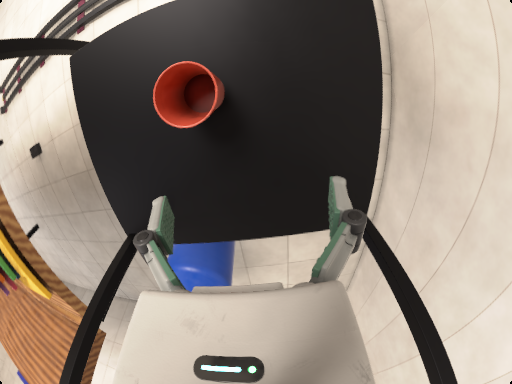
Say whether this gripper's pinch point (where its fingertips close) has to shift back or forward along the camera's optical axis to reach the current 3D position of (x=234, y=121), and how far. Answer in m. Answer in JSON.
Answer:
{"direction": "forward", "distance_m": 0.108}

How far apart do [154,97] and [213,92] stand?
95mm

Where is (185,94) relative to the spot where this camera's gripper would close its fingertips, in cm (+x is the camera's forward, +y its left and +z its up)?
(7.6, 9.2, 14.3)

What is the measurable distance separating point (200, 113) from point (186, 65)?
3.42 inches

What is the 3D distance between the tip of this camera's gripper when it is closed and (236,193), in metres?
0.17

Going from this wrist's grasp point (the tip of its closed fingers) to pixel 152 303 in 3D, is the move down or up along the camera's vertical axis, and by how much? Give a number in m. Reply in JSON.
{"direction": "down", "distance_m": 0.034}

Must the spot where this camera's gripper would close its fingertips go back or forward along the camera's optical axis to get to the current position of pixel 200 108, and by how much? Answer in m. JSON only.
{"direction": "forward", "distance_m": 0.088}

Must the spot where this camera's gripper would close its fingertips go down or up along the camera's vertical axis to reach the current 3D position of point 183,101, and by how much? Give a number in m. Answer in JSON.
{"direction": "up", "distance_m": 0.131}

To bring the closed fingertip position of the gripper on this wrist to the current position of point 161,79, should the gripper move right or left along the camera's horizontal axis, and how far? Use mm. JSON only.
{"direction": "left", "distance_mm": 90}

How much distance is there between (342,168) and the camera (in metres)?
0.31

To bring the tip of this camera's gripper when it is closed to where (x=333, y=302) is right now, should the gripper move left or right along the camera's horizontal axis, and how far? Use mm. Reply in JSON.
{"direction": "right", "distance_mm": 31}

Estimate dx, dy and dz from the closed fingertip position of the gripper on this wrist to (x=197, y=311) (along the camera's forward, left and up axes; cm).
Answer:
(-10.7, 1.1, -3.3)

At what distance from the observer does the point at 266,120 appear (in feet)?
0.87

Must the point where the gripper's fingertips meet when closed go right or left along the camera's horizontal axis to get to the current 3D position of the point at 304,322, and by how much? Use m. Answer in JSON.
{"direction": "right", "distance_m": 0.021}

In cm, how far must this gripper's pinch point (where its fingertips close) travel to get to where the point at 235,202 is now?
18.0

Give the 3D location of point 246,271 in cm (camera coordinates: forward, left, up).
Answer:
(131.9, 6.9, -58.1)

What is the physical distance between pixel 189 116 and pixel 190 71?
5.8cm

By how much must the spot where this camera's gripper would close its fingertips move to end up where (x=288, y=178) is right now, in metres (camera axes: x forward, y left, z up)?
(0.156, -0.061, 0.028)

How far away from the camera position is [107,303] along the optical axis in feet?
0.75

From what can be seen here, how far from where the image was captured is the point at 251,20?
0.623 feet
